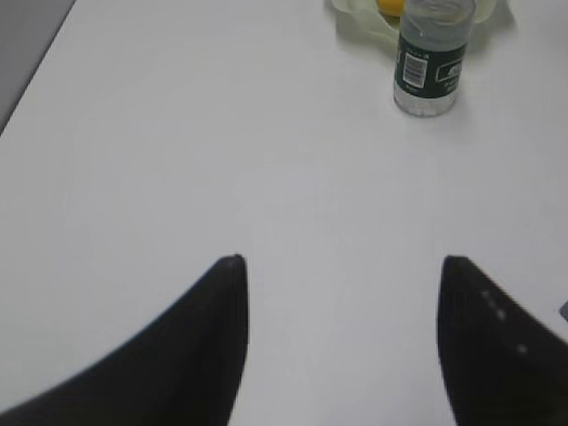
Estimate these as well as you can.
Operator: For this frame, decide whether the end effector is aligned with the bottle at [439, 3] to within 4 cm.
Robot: nope
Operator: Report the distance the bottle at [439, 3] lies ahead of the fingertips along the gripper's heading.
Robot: 323 mm
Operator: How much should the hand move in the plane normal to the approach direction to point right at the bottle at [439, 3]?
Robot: right: 79 mm and up: 34 mm
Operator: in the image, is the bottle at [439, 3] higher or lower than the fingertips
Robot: higher
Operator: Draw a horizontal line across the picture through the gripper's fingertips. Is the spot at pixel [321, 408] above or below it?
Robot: below
